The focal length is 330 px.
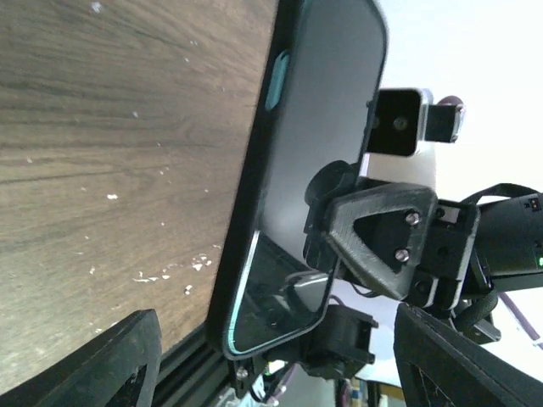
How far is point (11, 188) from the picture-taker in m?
0.206

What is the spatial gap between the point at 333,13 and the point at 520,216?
206mm

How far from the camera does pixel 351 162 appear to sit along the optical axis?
6.27 inches

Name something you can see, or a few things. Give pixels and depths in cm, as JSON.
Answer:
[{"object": "dark phone case", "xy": [255, 195], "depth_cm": 10.9}, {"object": "glossy screen", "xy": [327, 144], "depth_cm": 13.7}]

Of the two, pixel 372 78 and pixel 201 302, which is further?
pixel 201 302

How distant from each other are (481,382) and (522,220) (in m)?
0.219

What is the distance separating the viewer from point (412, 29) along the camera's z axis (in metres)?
0.623

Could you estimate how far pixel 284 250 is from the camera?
0.128 m

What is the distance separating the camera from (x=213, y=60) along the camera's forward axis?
0.405 m

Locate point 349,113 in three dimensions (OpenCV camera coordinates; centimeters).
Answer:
(3.3, -4.1, 14.6)

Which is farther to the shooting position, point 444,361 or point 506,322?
point 506,322

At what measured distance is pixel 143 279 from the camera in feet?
0.980

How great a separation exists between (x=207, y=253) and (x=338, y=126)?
28.0 cm

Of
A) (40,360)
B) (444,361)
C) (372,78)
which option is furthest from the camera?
(40,360)

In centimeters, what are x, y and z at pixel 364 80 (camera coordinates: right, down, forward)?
(4.1, -5.7, 15.0)

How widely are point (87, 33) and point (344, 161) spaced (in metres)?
0.235

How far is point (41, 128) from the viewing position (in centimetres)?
22.3

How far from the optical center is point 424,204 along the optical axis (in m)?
0.183
